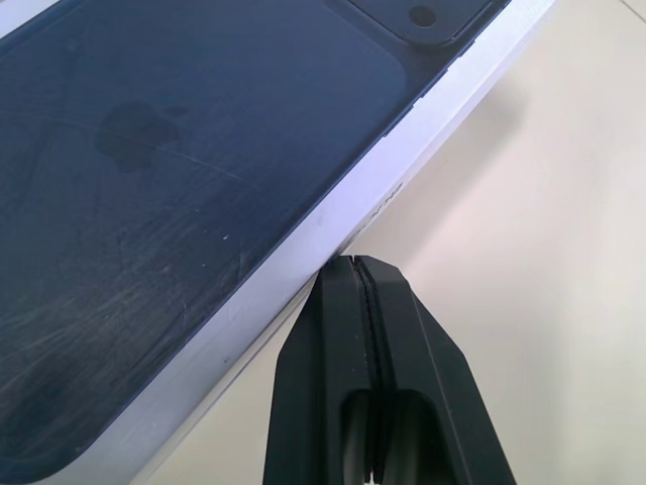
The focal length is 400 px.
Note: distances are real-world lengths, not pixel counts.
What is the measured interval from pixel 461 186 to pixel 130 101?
119mm

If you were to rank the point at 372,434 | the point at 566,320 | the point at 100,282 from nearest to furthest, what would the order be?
the point at 372,434, the point at 100,282, the point at 566,320

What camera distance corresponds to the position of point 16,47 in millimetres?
97

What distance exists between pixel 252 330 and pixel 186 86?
0.204 ft

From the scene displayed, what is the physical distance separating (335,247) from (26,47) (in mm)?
90

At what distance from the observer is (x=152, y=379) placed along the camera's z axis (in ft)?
0.241

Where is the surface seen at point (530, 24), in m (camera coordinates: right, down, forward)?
(0.058, -0.060, 0.108)

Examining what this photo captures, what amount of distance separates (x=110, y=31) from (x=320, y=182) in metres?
0.067

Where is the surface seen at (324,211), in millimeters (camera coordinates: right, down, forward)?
(1, -7, 86)

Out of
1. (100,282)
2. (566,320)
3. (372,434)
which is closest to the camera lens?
(372,434)

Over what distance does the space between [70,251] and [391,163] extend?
0.240ft

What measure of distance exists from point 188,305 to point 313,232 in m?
0.030

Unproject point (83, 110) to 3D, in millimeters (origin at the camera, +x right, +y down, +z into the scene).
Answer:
(-56, -32, 95)

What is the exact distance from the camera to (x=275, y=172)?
0.308ft

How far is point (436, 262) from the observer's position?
14.6cm

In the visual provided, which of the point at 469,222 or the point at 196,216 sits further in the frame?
the point at 469,222

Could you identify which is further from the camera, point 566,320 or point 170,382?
point 566,320

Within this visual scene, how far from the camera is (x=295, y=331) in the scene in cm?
6.9

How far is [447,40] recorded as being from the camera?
0.346 feet

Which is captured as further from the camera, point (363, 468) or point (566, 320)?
point (566, 320)

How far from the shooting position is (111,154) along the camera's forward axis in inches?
3.64

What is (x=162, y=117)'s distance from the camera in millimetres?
95

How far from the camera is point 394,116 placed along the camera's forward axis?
9.8 cm
